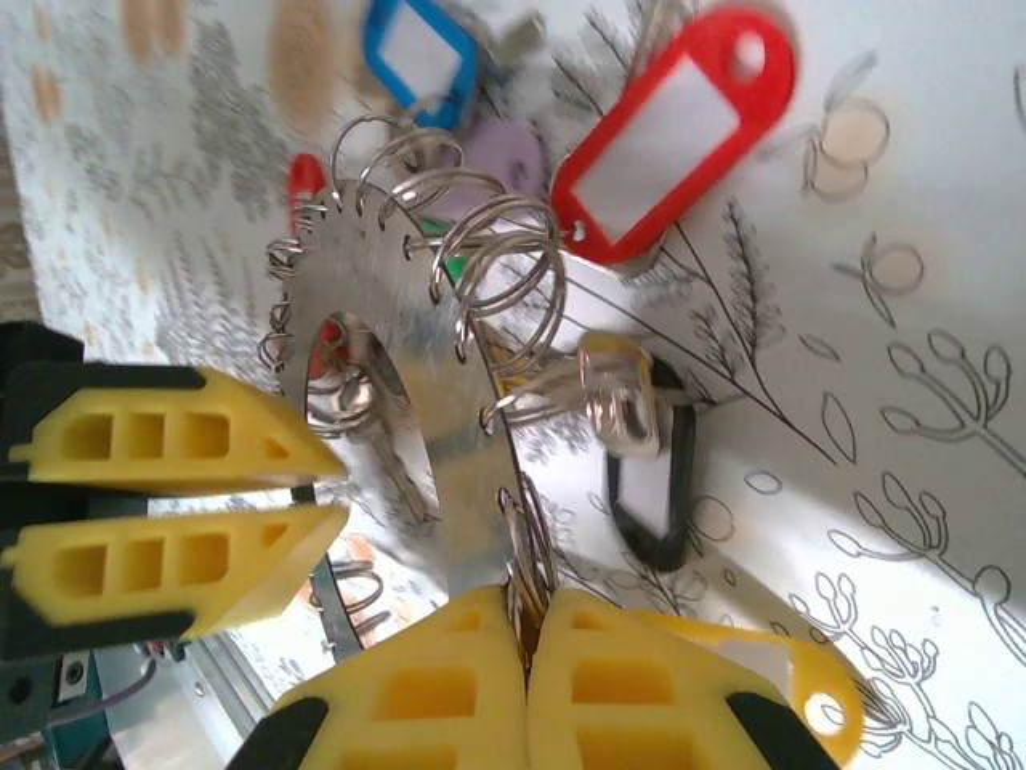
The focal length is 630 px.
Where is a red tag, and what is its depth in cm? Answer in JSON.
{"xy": [717, 87], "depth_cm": 10.0}
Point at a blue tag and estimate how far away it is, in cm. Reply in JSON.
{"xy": [419, 52], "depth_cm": 14.3}
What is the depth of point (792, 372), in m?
0.103
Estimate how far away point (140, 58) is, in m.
0.278
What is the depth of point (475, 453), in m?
0.097
